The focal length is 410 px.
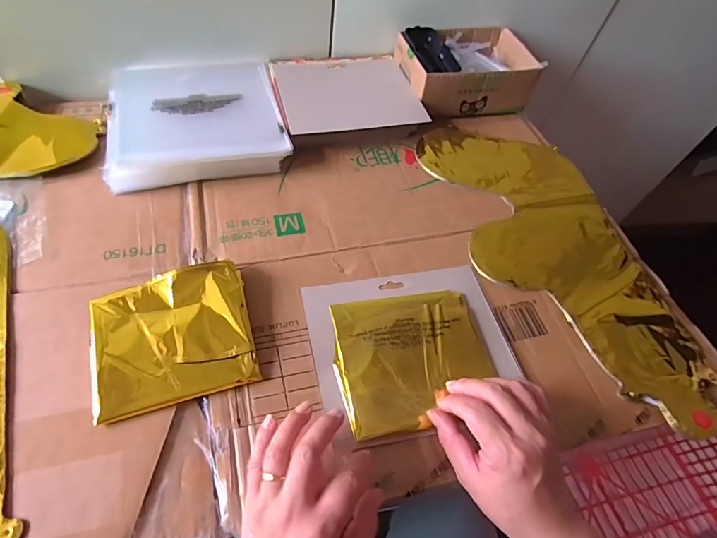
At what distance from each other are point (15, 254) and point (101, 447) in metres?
0.24

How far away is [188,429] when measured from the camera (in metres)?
0.34

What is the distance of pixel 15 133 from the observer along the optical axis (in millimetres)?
505

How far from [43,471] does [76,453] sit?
2.6cm

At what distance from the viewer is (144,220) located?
1.523 ft

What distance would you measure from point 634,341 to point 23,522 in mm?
572

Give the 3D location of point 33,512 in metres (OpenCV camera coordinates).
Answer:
(-0.249, 0.186, 0.295)

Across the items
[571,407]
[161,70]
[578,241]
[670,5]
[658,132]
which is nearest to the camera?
[571,407]

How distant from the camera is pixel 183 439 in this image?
1.114 ft

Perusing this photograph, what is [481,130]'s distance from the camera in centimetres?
63.9

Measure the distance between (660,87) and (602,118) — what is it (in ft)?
0.44

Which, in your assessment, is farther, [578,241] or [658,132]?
[658,132]

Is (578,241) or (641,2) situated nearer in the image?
(578,241)

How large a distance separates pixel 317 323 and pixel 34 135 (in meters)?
0.46

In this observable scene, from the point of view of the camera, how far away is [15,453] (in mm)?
314

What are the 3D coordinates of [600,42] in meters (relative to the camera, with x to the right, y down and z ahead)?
(0.604, -0.568, 1.073)

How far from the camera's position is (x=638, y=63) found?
1064 mm

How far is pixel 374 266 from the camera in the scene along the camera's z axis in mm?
459

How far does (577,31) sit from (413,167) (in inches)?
18.01

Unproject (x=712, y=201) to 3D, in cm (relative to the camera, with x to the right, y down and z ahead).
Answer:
(137.3, -26.2, 169.8)

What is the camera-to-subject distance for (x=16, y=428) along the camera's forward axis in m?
0.32

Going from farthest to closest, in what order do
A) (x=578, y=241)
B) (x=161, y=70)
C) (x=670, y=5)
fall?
(x=670, y=5)
(x=161, y=70)
(x=578, y=241)
